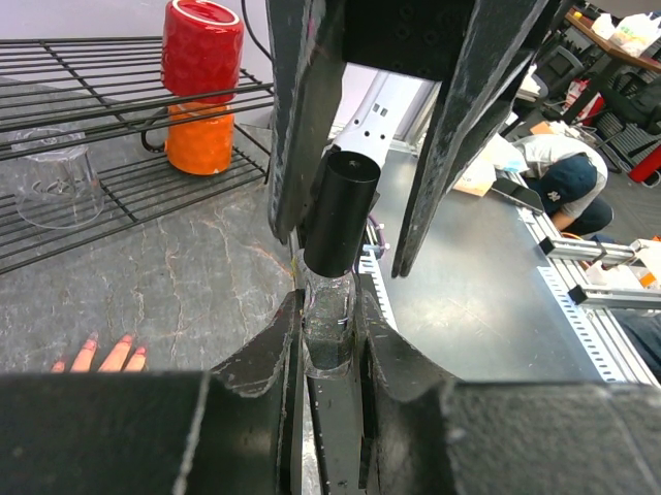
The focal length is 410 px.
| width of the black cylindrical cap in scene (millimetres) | 15 |
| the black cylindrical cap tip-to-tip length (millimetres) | 37 |
